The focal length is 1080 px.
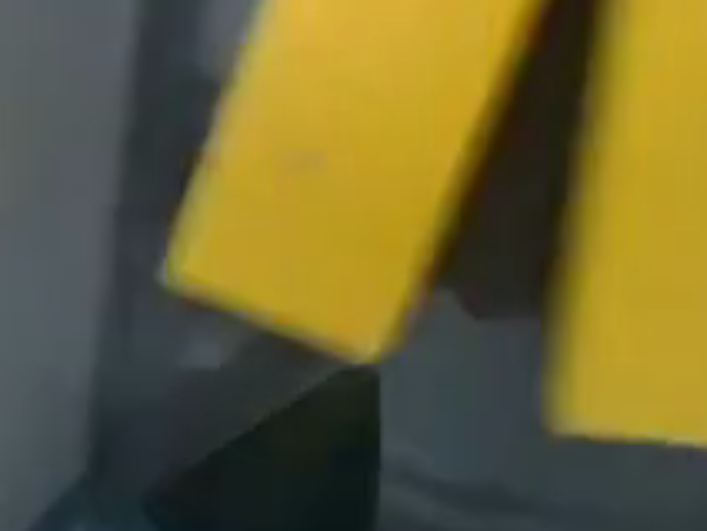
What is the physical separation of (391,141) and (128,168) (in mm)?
42

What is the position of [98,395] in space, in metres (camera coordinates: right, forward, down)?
(-0.036, 0.164, 0.019)

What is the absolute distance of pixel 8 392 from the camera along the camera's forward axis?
0.538 feet

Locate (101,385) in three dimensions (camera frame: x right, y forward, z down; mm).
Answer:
(-36, 164, 17)

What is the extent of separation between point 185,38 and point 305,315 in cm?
4.3

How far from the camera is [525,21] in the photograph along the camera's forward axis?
0.133 m

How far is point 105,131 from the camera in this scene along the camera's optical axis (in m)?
0.155

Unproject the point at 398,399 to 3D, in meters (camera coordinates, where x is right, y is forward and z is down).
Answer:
(0.007, 0.164, 0.020)

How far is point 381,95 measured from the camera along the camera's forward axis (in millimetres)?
133

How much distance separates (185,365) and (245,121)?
4.4 centimetres

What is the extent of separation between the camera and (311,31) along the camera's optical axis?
0.434ft

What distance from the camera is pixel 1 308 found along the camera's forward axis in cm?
16.1

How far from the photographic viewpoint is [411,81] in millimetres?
133

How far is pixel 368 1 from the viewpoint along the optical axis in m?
0.131

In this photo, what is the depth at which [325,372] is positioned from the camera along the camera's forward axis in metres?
0.162

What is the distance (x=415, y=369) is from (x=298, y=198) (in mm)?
39
